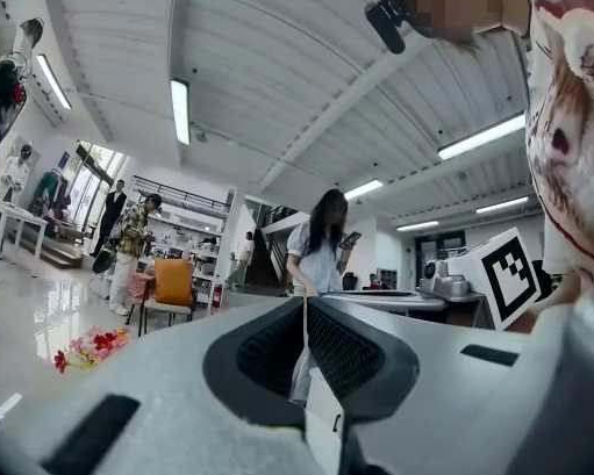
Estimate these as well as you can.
Camera distance of the spot at (360, 211)?
approximately 4.90 m
Compute the depth of the spot at (157, 276) in camera coordinates.
approximately 1.51 m
I want to know how far the spot at (228, 158) is from the camera.
approximately 3.24 m
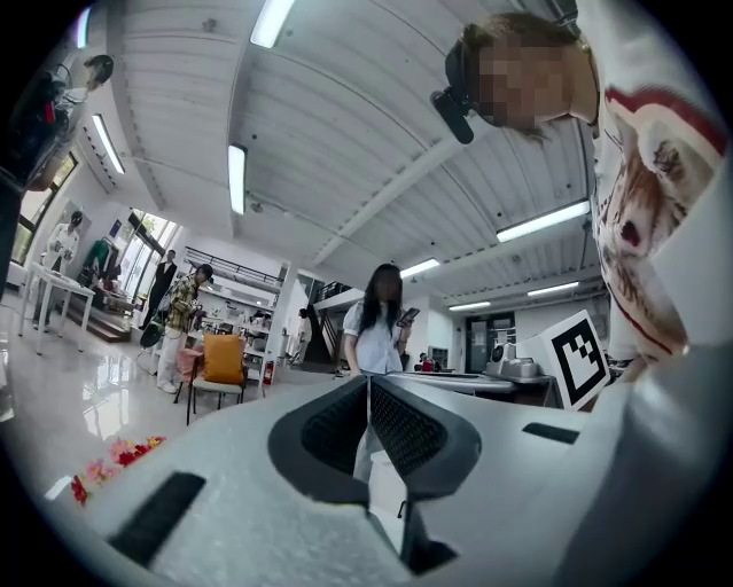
Camera distance of the spot at (358, 261)?
approximately 4.01 m
Compute the depth of the spot at (468, 331) in camera coordinates.
approximately 5.81 m
I want to know how far the spot at (398, 343) is from the camera.
approximately 1.11 m
